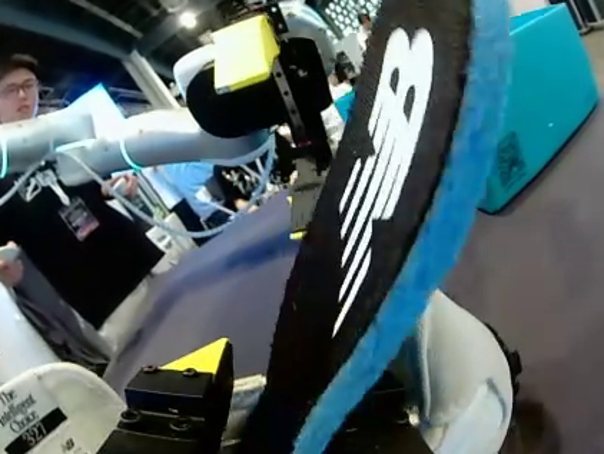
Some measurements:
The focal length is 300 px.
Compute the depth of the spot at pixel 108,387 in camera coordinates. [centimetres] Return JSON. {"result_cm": 9.7}
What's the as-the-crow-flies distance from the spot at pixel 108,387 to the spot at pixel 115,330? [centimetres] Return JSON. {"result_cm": 84.1}
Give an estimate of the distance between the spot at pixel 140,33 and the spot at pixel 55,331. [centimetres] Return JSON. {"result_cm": 626.8}
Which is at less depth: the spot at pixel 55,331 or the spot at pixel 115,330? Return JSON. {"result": "spot at pixel 115,330"}
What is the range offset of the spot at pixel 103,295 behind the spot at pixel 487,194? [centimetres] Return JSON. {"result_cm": 50.2}
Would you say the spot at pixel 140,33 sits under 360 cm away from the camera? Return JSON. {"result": false}
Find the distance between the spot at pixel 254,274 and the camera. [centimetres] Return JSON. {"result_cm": 46.8}
